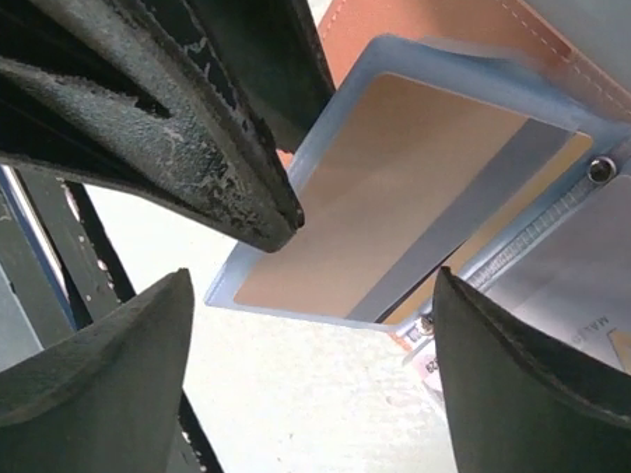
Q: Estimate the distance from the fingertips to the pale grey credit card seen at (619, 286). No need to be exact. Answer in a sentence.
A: Measured at the fingertips, my distance to the pale grey credit card seen at (619, 286) is 0.07m.
